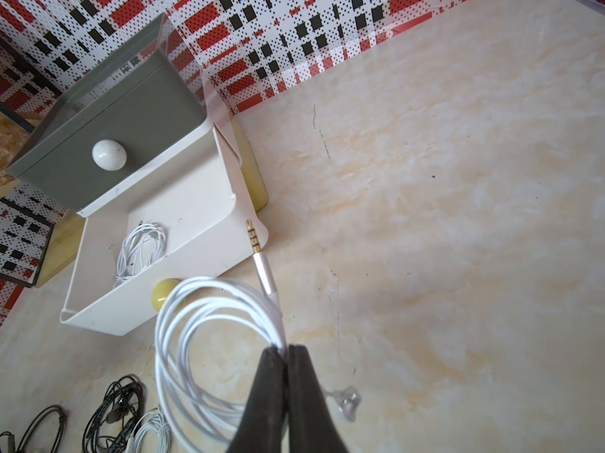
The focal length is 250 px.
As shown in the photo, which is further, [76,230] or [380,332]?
[76,230]

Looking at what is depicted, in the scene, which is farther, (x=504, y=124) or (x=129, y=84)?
(x=504, y=124)

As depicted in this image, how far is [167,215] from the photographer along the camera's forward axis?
12.73 inches

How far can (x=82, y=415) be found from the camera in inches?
12.15

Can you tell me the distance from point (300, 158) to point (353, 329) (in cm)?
25.6

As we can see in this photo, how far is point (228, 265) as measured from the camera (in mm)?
243

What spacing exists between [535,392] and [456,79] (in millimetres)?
354

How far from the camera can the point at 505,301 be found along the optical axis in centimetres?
22.2

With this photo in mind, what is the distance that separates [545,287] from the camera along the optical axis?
21.7 cm

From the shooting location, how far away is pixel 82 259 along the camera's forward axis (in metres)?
0.263

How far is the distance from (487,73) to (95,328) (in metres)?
0.542

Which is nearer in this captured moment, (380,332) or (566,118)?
(380,332)

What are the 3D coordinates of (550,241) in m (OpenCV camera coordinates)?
(0.209, 0.011, 0.233)

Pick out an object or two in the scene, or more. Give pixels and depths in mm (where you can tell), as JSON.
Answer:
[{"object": "open drawer", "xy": [106, 309], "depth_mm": 221}, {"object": "white earphone coil", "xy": [210, 292]}]

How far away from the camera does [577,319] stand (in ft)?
0.661

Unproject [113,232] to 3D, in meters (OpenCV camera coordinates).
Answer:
(-0.253, 0.007, 0.319)

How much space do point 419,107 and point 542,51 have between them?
0.486 ft

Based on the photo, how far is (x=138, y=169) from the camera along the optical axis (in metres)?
0.274
